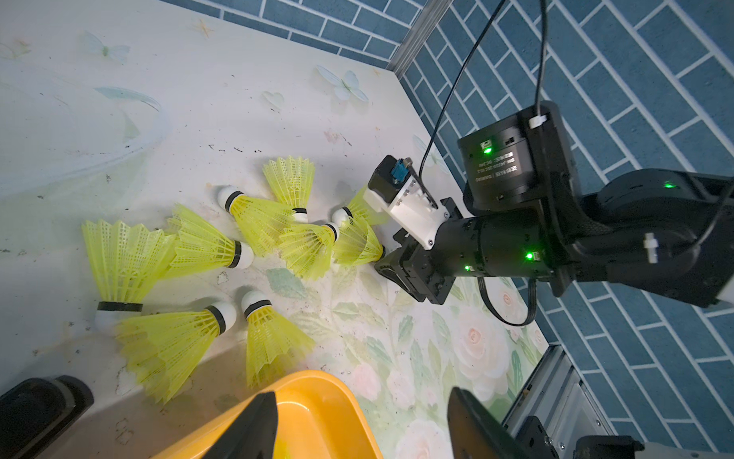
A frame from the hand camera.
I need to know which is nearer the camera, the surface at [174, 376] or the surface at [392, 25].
surface at [174, 376]
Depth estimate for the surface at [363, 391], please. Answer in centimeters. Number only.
29.3
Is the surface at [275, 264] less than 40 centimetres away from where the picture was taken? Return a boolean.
True
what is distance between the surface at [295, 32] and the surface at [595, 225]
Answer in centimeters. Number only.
57.0
